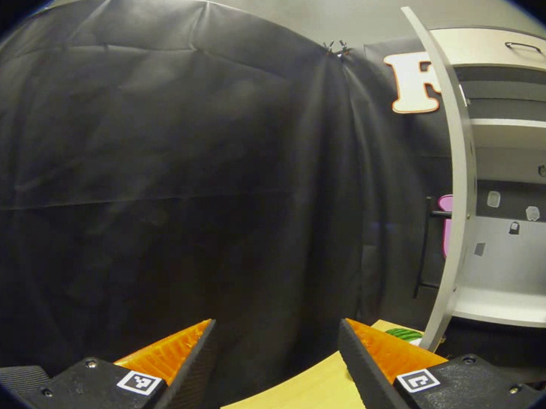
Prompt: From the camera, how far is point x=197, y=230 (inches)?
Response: Approx. 18.5 in

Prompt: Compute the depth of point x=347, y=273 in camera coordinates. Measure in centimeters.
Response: Approx. 79.5 cm

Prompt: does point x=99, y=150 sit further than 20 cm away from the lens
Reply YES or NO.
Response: YES

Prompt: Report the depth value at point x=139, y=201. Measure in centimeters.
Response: Approx. 39.4 cm

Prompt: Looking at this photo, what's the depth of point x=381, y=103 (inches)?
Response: Approx. 32.0 in

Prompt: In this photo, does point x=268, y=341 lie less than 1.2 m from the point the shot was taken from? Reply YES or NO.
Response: YES

